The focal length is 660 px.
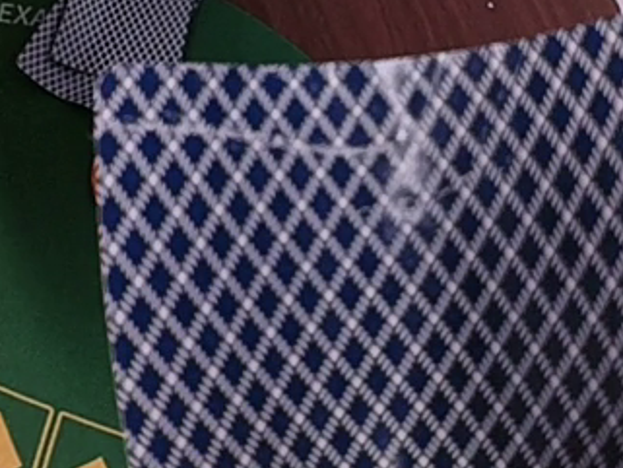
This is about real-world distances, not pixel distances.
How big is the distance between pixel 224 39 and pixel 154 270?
0.919ft

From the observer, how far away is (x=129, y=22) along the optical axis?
0.30 metres

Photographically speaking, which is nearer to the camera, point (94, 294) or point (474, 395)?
point (474, 395)

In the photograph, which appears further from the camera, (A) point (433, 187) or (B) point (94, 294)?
(B) point (94, 294)

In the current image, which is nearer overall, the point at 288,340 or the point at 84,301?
the point at 288,340

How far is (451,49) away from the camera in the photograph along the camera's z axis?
1.226 feet

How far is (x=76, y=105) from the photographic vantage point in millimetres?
284

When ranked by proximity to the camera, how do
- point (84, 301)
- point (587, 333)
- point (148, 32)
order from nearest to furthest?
1. point (587, 333)
2. point (84, 301)
3. point (148, 32)

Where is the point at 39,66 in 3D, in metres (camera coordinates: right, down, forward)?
(-0.125, -0.073, 0.276)

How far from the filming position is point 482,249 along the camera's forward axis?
0.185 feet

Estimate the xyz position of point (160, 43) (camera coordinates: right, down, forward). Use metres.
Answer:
(-0.073, -0.088, 0.298)

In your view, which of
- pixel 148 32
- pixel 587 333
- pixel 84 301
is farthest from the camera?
pixel 148 32

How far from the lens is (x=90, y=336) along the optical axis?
263 millimetres

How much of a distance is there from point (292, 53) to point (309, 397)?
0.29 m

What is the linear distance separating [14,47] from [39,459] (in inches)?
7.10

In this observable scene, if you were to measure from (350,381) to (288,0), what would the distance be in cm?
31.5

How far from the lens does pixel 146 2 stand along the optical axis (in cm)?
30.3

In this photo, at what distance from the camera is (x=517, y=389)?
0.06m

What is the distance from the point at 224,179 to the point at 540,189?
0.03m

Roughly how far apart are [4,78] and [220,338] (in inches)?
10.43

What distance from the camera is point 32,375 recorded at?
9.85 inches

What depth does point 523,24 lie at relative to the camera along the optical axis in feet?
1.32

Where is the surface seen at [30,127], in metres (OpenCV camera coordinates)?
(-0.126, -0.045, 0.274)
